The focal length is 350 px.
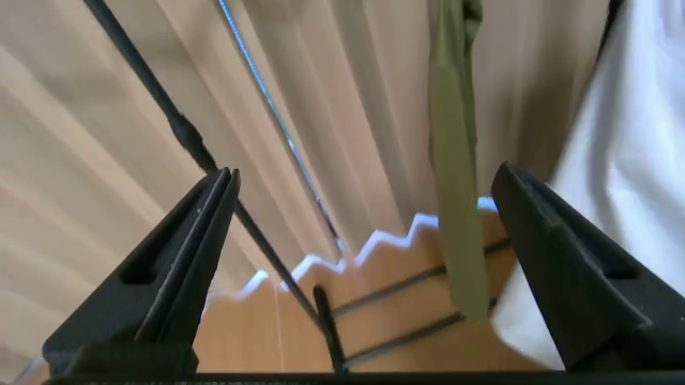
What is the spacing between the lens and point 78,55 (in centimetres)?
58.3

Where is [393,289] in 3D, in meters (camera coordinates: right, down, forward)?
(0.177, 0.318, 1.144)

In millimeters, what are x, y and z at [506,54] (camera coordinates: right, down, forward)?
(371, -308, 764)

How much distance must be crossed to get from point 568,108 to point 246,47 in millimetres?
836

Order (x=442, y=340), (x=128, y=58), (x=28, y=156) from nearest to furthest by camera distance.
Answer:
(x=128, y=58) < (x=28, y=156) < (x=442, y=340)

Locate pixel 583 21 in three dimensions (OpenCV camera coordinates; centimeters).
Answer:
(53.5, -37.5, 75.2)

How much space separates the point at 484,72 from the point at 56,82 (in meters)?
0.853

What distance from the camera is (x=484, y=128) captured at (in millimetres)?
910

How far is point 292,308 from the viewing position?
1.187 m

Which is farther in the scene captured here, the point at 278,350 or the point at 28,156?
the point at 278,350

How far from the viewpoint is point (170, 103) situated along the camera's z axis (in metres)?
0.486

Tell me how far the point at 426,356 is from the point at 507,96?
0.745 meters

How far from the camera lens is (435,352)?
1.002 metres

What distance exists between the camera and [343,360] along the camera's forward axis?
104.8 centimetres

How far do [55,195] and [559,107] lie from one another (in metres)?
1.255

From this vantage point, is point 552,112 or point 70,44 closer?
point 70,44

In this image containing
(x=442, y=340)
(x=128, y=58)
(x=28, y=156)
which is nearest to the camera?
(x=128, y=58)

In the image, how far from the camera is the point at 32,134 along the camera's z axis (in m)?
0.675

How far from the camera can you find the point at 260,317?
1196 mm

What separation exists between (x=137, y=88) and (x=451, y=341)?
1013mm

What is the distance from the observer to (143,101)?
0.670 m

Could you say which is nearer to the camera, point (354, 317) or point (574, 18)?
point (574, 18)

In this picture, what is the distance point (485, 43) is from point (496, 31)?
0.095 ft
